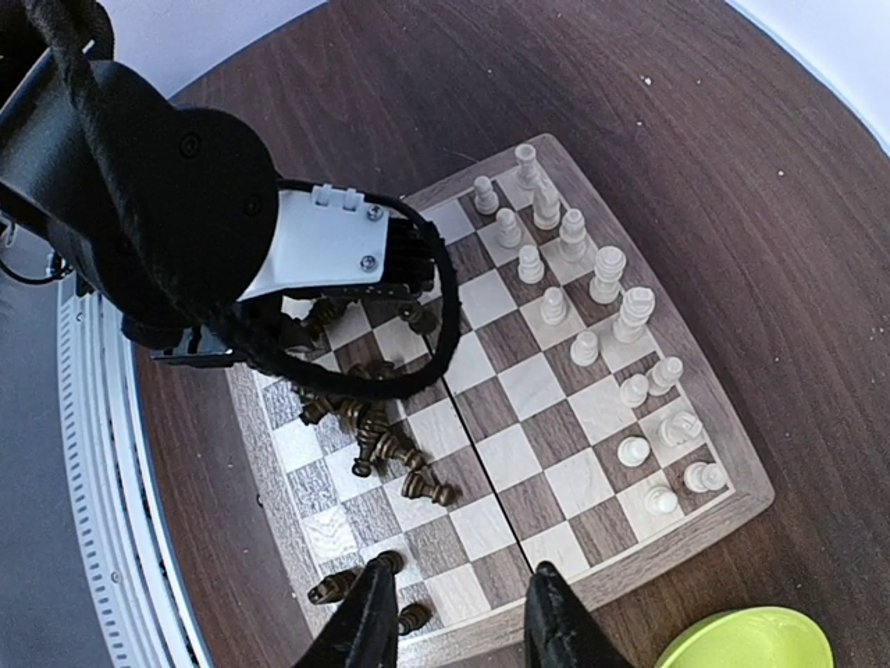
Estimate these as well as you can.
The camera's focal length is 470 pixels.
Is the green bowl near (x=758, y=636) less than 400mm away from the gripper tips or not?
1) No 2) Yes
2

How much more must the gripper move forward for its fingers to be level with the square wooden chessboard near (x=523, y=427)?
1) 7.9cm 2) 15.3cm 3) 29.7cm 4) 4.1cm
2

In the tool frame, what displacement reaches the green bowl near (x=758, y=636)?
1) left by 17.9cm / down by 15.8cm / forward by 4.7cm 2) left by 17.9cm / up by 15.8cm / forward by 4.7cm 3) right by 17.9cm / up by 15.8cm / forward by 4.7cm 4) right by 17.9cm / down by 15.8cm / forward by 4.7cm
4

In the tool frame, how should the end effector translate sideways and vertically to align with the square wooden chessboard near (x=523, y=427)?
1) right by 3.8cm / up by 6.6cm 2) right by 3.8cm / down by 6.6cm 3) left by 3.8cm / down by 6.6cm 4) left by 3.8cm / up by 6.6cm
2

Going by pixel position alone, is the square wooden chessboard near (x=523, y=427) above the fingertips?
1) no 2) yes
2

